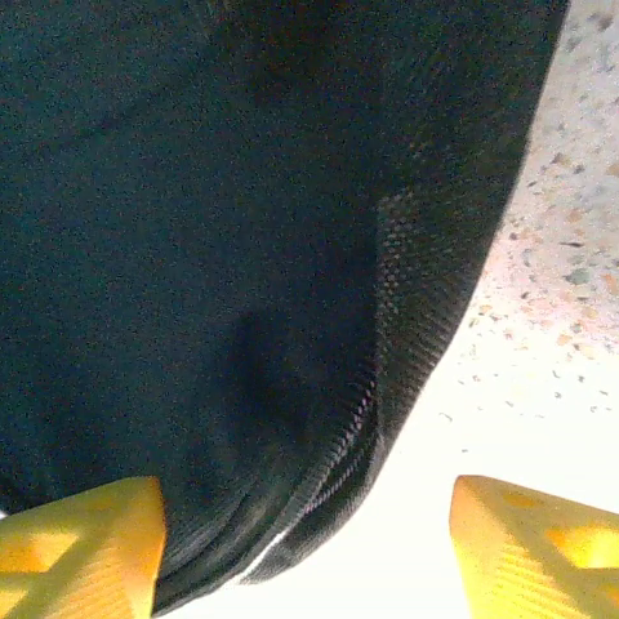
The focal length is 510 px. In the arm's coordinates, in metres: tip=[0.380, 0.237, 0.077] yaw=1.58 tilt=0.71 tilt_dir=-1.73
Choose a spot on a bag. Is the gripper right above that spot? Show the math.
Bag: at (206, 219)
Where the gripper would land: (451, 380)
Gap right in the picture ≈ -0.064 m
Gap up in the picture ≈ 0.041 m
Picture right, in the arm's axes = (cos(yaw), sin(yaw)) = (cos(1.58), sin(1.58)) = (-0.009, 1.000)
Picture up, in the arm's axes = (-sin(yaw), cos(yaw)) = (-1.000, -0.009)
Move = gap right × picture right + gap up × picture up = -0.064 × (-0.009, 1.000) + 0.041 × (-1.000, -0.009) = (-0.040, -0.064) m
New position = tip + move = (0.380, 0.237) + (-0.040, -0.064) = (0.340, 0.173) m
Distance to move = √((-0.040)² + (-0.064)²) = 0.075 m
Lined up (within 0.02 m)? 0.075 ≥ 0.02, so no
